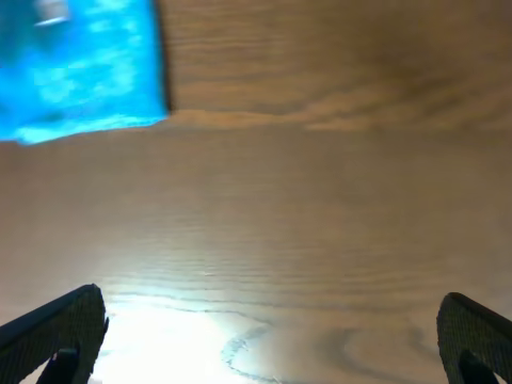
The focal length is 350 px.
**Question:** How far is it, along the gripper's heading, from the fingertips to the blue cloth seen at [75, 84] in cm?
**Answer:** 25.1 centimeters.

**Question:** alignment move for the blue cloth in cm?
**Answer:** 17.9 centimeters to the left, 2.9 centimeters up.

